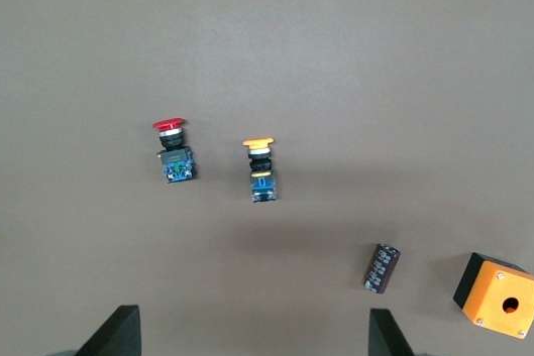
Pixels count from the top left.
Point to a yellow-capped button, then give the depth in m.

x=260, y=169, 0.495 meters

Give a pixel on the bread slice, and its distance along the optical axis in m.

no bread slice visible

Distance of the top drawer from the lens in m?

top drawer not found

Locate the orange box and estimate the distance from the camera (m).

x=500, y=295, 0.487 meters

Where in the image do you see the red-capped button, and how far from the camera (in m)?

x=172, y=149, 0.494 meters

